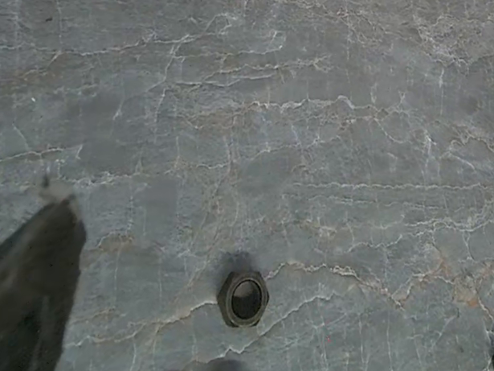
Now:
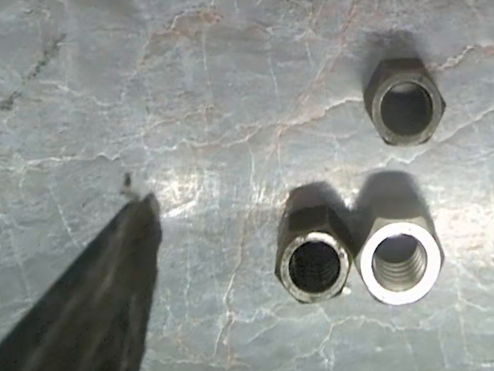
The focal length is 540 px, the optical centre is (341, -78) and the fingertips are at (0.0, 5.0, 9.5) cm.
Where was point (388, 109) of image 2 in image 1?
[235, 299]
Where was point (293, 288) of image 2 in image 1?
out of view
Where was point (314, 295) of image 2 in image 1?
out of view
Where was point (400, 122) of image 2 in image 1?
[242, 308]
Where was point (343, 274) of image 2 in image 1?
out of view
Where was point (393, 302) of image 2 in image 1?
out of view
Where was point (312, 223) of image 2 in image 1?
out of view
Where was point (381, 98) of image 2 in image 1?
[231, 292]
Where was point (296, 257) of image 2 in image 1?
out of view
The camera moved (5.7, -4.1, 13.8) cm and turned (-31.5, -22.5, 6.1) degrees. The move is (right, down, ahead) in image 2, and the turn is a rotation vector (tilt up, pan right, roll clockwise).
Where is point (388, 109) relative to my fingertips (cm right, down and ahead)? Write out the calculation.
In image 1: (235, 299)
Lens distortion: small, but non-square pixels can throw off triangulation
Depth ≈ 15.4 cm
Right of the camera ≈ 1.3 cm
Down from the camera ≈ 5.0 cm
From the fingertips = (right, down, depth) − fingertips = (1.3, 5.0, 15.4) − (0.0, 5.0, 9.5) = (1.3, 0.0, 5.9) cm
Between the fingers? no
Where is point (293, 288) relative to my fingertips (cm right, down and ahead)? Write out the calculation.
In image 1: out of view, so can't triangulate
Depth ≈ 15.2 cm
Right of the camera ≈ -1.4 cm
Down from the camera ≈ 9.7 cm
From the fingertips = (right, down, depth) − fingertips = (-1.4, 9.7, 15.2) − (0.0, 5.0, 9.5) = (-1.4, 4.7, 5.7) cm
Between the fingers? no
